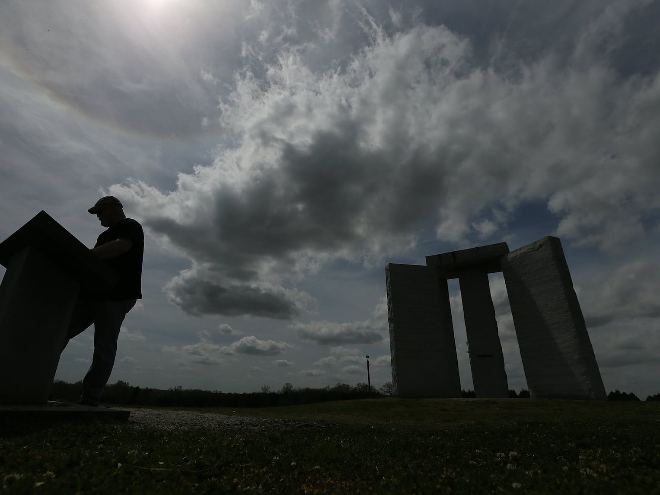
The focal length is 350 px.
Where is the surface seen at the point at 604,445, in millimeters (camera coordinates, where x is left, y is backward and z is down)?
(-2638, -3373, 1897)

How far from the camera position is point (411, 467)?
282cm

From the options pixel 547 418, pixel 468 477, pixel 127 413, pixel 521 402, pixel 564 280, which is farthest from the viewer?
pixel 564 280

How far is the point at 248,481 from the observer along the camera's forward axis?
227 centimetres

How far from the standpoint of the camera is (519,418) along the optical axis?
7.92 m

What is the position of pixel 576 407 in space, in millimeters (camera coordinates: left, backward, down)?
(-7867, -11232, 5114)

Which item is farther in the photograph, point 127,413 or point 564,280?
point 564,280

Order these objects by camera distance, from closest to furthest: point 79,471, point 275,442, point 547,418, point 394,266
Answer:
1. point 79,471
2. point 275,442
3. point 547,418
4. point 394,266

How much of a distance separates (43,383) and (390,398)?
1437 centimetres

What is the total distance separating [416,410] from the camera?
11.2 m

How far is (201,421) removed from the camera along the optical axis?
16.2 feet

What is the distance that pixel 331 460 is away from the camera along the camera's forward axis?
2.96 m

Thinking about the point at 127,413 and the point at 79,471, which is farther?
the point at 127,413

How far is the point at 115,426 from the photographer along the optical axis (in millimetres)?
3633

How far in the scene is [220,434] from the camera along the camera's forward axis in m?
3.80

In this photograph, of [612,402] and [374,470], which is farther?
[612,402]

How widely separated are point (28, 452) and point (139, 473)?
0.92m

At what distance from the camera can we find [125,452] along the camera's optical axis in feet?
8.39

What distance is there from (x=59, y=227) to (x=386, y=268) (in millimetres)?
17772

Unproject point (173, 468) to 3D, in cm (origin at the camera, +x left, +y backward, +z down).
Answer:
(103, -233, 146)

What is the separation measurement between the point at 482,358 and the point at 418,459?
1866 centimetres

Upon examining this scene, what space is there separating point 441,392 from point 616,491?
17.9 metres

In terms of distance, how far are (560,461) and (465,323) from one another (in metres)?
18.6
